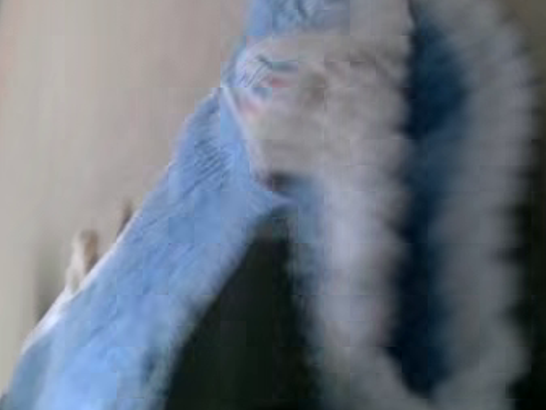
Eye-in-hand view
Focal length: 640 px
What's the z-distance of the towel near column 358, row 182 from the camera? around 7.4cm
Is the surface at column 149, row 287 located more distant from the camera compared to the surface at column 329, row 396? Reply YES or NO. YES
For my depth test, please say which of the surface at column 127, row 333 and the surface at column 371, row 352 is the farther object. the surface at column 127, row 333
